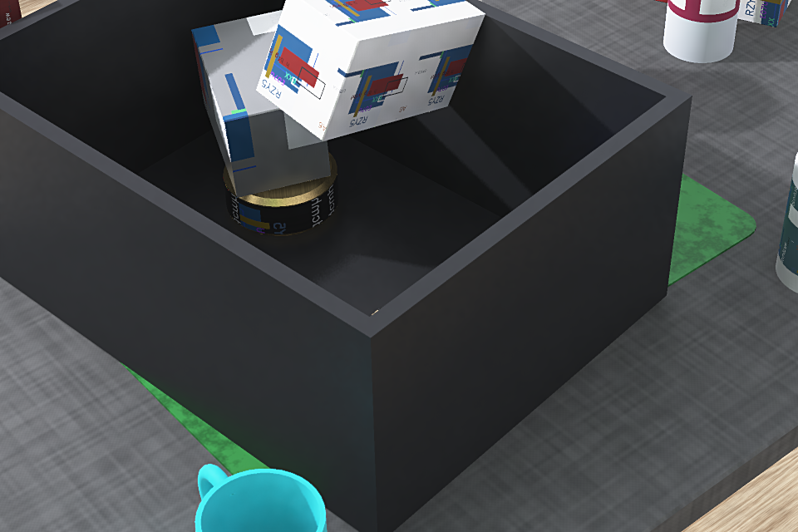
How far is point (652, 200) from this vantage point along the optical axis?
1.023 metres

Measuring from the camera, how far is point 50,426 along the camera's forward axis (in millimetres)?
1024

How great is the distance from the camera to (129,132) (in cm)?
119.5

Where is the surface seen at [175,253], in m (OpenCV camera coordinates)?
(-0.133, -0.008, 0.935)

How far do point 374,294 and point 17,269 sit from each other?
25.2 centimetres

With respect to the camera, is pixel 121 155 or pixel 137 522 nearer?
pixel 137 522

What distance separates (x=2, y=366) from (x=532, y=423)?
0.361m

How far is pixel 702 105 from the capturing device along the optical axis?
129.0 cm

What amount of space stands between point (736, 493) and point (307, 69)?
1245mm

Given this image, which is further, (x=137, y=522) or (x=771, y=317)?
(x=771, y=317)

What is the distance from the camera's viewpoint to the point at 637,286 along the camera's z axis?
41.92 inches

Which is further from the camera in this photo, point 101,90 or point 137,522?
point 101,90

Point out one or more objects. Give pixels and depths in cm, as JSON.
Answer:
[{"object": "box", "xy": [248, 116], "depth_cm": 109.5}]

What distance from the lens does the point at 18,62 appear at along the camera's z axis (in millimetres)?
1082

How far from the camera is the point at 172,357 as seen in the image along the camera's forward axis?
1.008 metres

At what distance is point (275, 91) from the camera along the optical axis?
102.6 centimetres

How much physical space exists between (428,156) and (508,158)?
0.085 meters

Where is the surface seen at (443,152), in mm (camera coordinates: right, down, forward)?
(33, -85, 1184)
